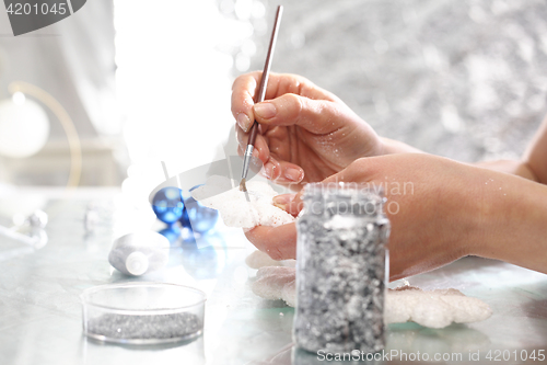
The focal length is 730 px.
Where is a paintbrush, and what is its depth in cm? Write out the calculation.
Location: (259, 100)
Edges: (242, 190), (279, 6)
Span in the image = √((279 − 242)² + (190 − 6)²) = 188 px
Real span ≈ 18.2 cm
Distance from the camera = focal length × real span / span in the image = 730 × 18.2 / 188 = 70.7 cm
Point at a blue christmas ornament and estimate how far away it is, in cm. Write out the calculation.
Location: (198, 216)
Edges: (184, 203), (211, 228)
Span in the image = √((211 − 184)² + (228 − 203)²) = 37 px
Real span ≈ 3.8 cm
Distance from the camera = focal length × real span / span in the image = 730 × 3.8 / 37 = 75.0 cm
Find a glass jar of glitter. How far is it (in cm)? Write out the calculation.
Location: (341, 269)
Edges: (337, 352), (344, 183)
Span in the image = √((344 − 337)² + (352 − 183)²) = 169 px
Real span ≈ 9.7 cm
Distance from the camera = focal length × real span / span in the image = 730 × 9.7 / 169 = 41.9 cm
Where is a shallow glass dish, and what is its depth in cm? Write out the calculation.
Location: (142, 312)
Edges: (83, 312), (204, 312)
Span in the image = 204 − 83 = 121 px
Real span ≈ 7.7 cm
Distance from the camera = focal length × real span / span in the image = 730 × 7.7 / 121 = 46.5 cm
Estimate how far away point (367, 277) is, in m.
0.418
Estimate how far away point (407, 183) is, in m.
0.513
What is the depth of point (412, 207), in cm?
51.0
